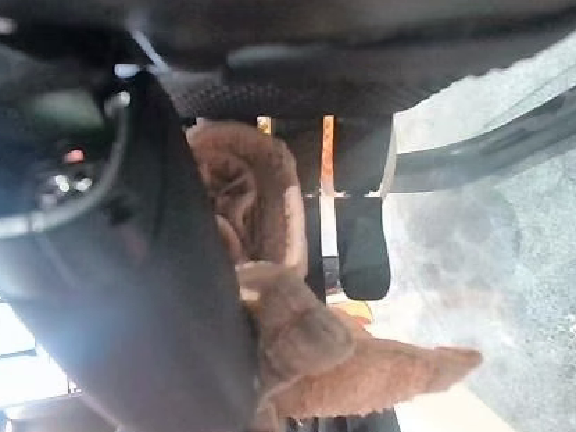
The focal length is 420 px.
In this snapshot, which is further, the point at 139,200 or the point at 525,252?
the point at 525,252

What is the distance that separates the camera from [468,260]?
0.870 meters

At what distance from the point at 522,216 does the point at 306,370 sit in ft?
2.485

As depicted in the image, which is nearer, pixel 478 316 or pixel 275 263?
pixel 275 263

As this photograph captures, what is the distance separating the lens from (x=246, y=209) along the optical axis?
0.100 metres

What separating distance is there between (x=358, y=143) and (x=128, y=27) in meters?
0.081

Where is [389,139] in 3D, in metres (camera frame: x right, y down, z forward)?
(0.030, -0.022, 0.126)

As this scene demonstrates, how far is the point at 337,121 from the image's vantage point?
0.376ft

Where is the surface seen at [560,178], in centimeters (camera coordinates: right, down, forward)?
(41.3, -5.6, 67.1)

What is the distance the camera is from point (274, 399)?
0.314 feet

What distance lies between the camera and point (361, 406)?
107mm

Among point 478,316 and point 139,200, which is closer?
point 139,200

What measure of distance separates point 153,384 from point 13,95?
5.0cm

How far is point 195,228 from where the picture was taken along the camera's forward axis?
0.215 feet

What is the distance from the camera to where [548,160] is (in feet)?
2.256

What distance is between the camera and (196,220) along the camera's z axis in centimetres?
6.6

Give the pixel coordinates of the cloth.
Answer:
(283, 317)
